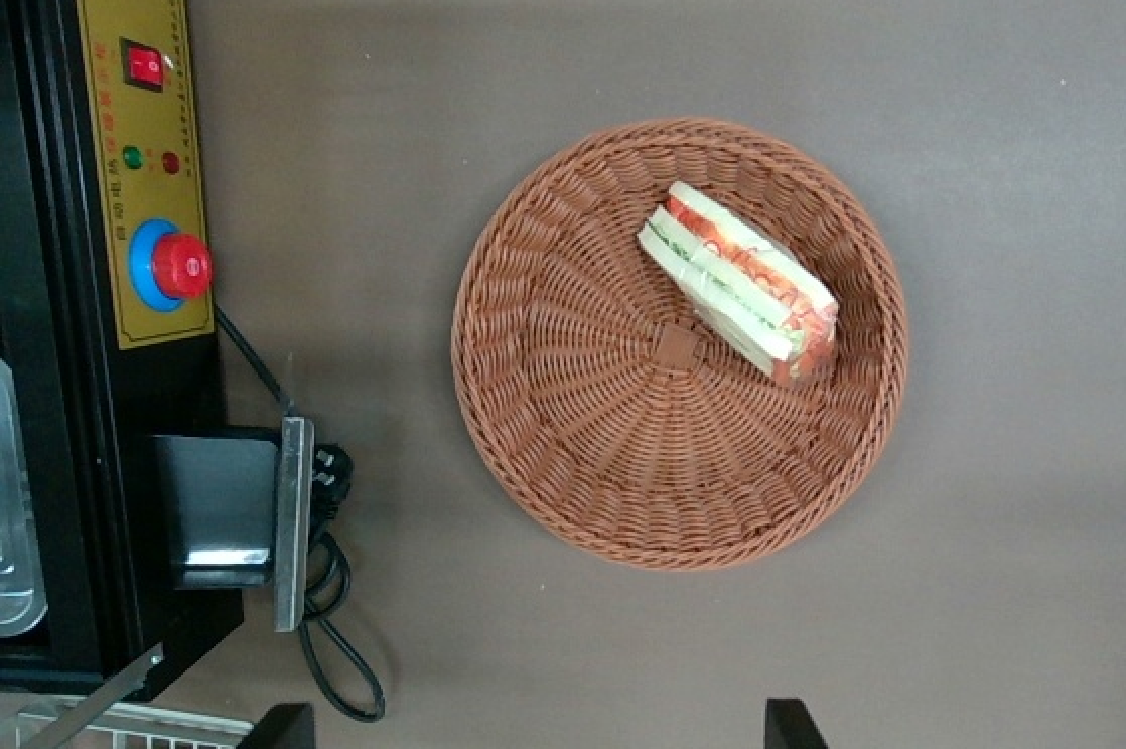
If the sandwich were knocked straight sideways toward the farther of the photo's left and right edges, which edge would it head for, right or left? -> Left
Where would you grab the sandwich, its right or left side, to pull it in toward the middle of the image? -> Left
